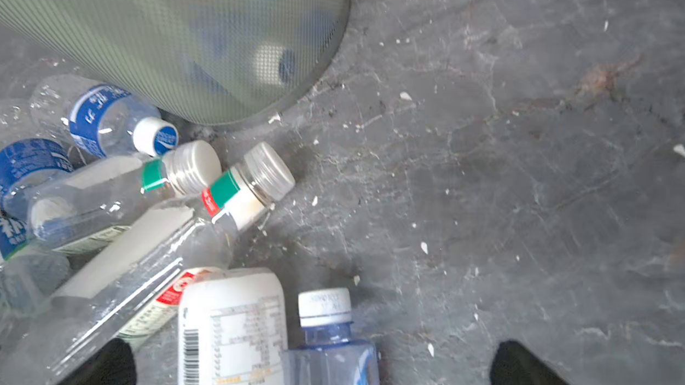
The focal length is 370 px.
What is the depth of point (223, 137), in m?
0.34
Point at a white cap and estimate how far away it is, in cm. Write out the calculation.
Position in the image: (324, 305)
Opposite edges: (299, 310), (350, 304)
Span in pixels = √((350 − 299)² + (310 − 304)²) = 51 px
True span ≈ 3.1 cm
Distance = focal length × true span / span in pixels = 370 × 3.1 / 51 = 22.5 cm
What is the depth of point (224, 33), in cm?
23.0
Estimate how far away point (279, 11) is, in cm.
24.6
